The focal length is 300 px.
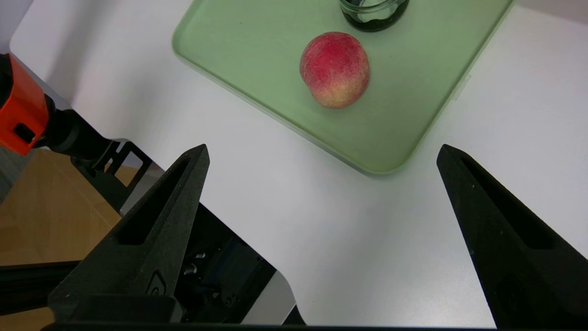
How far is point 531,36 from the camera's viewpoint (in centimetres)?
29.2

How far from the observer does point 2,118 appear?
380 mm

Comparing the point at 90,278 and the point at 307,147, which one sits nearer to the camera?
the point at 90,278

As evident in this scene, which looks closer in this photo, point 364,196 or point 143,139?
point 364,196

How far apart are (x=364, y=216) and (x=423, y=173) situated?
7.3cm

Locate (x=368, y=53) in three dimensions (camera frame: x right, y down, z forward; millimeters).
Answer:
(83, -132, 344)

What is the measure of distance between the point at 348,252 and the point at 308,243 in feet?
0.15

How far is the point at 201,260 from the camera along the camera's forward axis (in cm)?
48.9

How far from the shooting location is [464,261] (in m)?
0.27

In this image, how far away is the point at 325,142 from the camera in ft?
1.11

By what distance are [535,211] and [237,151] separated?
0.32m

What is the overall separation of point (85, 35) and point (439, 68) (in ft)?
1.93

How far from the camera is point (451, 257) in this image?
0.28 meters

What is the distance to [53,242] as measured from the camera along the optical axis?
1.56m

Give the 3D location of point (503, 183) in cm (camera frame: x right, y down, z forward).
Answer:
(19.3, 1.5, 27.6)

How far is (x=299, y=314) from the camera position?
0.32m

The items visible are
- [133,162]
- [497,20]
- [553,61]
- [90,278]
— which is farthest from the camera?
[133,162]

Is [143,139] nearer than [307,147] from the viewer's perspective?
No

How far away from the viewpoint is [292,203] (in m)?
0.34

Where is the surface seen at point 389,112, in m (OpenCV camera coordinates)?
(0.101, -0.060, 0.322)

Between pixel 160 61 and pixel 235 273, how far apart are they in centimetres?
34.5

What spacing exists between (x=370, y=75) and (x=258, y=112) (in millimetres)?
143

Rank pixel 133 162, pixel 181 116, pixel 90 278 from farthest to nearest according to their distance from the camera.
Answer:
pixel 133 162 → pixel 181 116 → pixel 90 278
